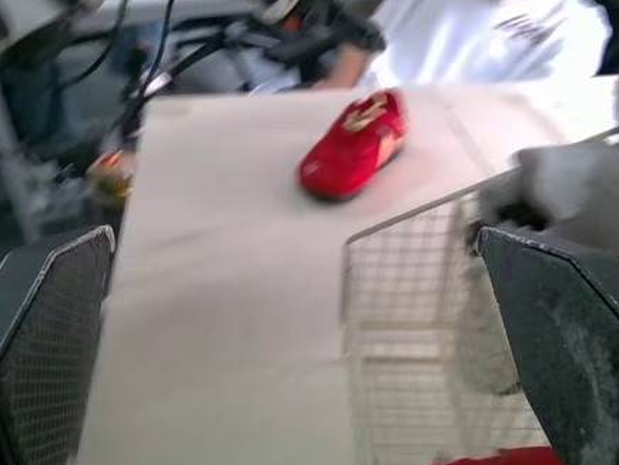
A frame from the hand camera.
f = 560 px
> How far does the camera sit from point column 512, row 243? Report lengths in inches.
Depth: 3.7 in.
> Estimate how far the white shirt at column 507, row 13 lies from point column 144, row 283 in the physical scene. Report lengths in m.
0.926 m
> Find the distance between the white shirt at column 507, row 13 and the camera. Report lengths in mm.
1079 mm or so.
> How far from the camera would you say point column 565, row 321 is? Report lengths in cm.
That's 7.9 cm.
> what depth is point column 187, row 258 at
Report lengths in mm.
486 mm from the camera.
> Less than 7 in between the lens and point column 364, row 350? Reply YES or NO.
NO
